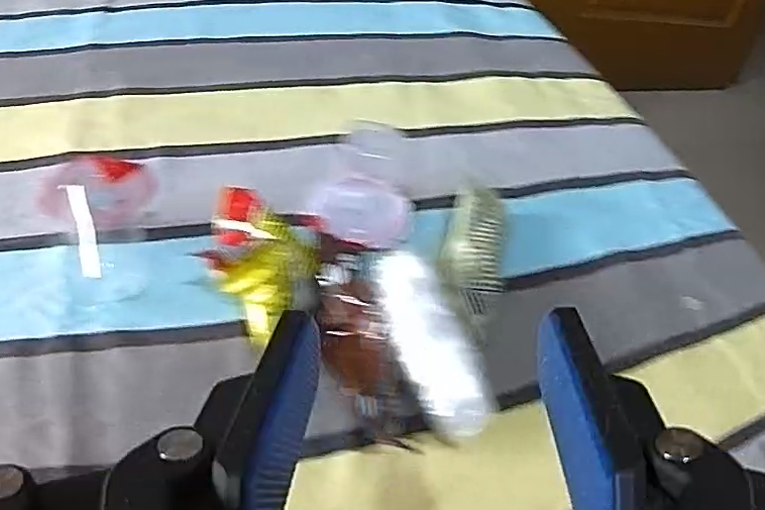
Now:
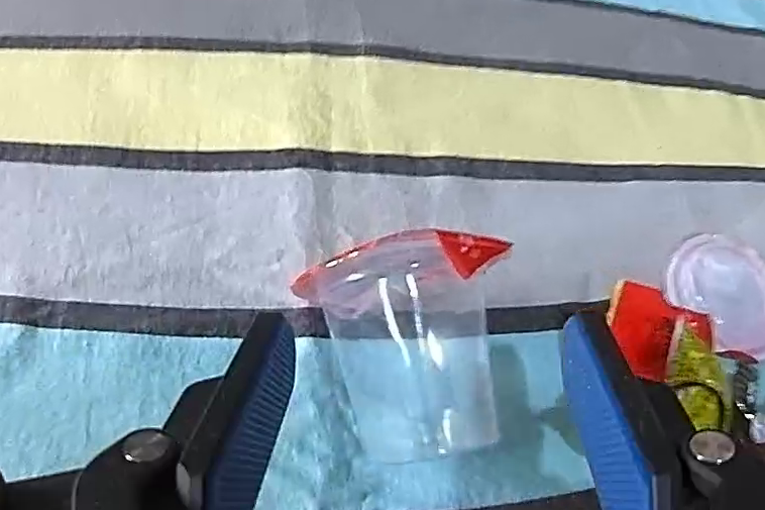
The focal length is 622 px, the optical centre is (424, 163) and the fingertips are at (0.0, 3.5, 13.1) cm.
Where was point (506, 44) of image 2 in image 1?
[217, 77]
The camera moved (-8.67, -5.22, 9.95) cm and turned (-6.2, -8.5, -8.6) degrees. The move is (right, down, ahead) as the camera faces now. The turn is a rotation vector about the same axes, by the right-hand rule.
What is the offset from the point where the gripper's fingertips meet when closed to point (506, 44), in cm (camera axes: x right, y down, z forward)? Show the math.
In image 1: (217, 77)
Lens distortion: too large to triangulate
Estimated depth ≈ 23.9 cm
Right of the camera = (x - centre x) * depth / focal length = (506 - 424) * 23.9 / 622 = 3.2 cm
Down from the camera = (y - centre y) * depth / focal length = (44 - 163) * 23.9 / 622 = -4.6 cm
From the fingertips = (right, down, depth) - fingertips = (3.2, -4.6, 23.9) - (0.0, 3.5, 13.1) = (3.2, -8.1, 10.8) cm
If I closed now, would that point be between the fingertips? no
